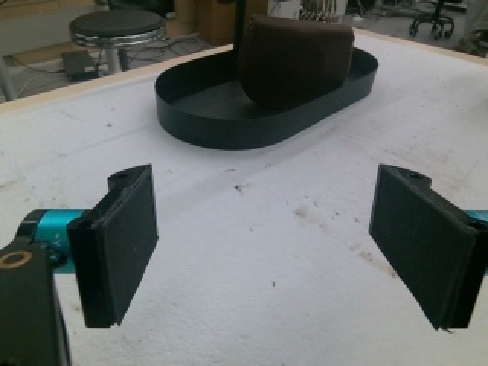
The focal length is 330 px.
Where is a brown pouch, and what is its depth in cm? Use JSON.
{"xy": [295, 58], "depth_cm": 31.7}
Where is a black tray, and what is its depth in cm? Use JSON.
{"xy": [191, 99], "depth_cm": 36.8}
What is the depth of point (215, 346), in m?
0.160
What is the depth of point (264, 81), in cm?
33.2
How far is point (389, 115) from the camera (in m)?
0.357
